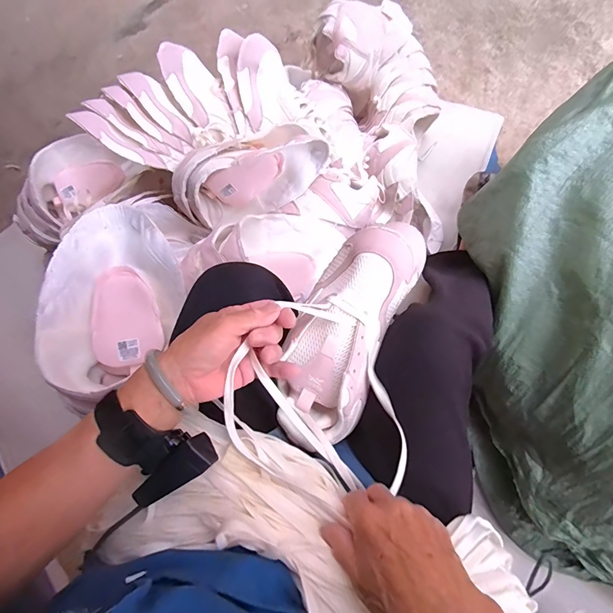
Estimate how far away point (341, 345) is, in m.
0.366
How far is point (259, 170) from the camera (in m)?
0.530
